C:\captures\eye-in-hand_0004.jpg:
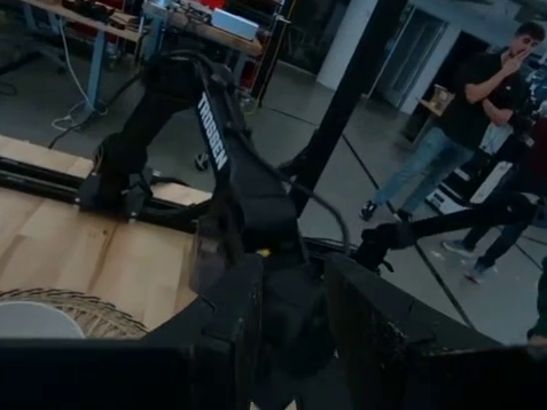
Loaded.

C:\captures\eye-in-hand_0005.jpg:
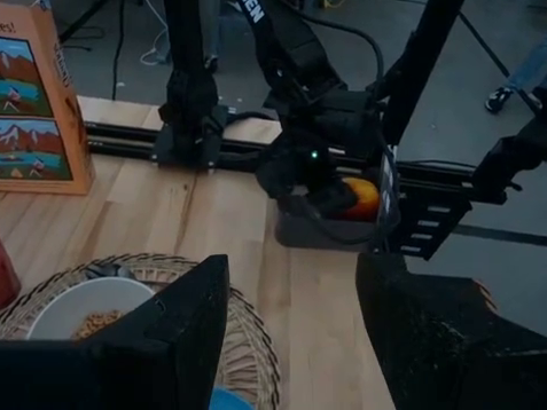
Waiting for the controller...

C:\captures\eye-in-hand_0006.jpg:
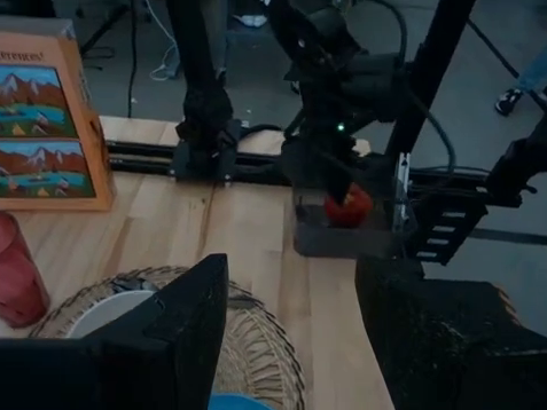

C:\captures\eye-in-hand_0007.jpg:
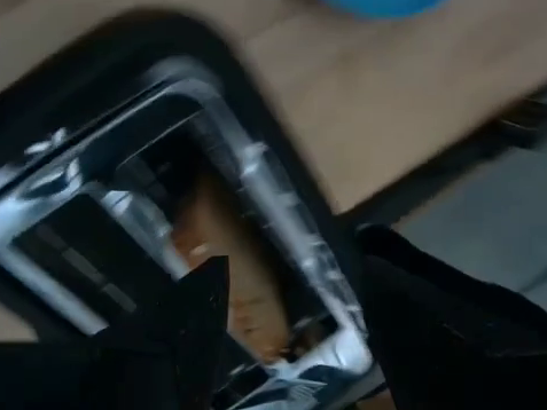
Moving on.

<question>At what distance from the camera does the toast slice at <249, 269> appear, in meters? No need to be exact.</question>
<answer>0.2 meters</answer>
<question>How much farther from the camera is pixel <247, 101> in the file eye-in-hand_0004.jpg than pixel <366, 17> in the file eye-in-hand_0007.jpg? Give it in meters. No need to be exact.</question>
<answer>4.3 meters</answer>
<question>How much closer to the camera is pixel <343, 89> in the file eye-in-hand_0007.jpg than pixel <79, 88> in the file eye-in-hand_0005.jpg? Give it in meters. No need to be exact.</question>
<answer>2.1 meters</answer>
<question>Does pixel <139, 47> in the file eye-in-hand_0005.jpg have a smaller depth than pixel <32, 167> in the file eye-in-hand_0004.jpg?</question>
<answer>No</answer>
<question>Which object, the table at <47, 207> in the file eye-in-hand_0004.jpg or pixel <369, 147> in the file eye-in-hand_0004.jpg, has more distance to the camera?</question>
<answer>Pixel <369, 147> in the file eye-in-hand_0004.jpg</answer>
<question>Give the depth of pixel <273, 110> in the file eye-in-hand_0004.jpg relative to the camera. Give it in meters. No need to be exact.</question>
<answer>5.1 meters</answer>
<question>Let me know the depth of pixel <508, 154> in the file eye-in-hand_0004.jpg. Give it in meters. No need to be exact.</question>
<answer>3.6 meters</answer>
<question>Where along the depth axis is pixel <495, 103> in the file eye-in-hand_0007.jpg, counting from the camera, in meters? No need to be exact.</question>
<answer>0.4 meters</answer>
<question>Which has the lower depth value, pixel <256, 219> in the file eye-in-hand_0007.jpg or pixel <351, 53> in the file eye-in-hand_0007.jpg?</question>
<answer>Pixel <256, 219> in the file eye-in-hand_0007.jpg</answer>
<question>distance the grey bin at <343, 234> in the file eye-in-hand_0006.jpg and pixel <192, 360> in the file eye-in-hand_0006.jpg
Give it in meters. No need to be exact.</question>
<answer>0.5 meters</answer>
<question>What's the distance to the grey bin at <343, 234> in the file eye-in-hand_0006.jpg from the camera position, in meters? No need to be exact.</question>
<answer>0.6 meters</answer>
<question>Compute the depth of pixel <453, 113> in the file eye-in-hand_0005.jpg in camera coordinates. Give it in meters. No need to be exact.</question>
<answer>2.8 meters</answer>
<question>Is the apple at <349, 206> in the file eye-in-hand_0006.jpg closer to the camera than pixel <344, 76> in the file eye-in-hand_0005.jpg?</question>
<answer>Yes</answer>
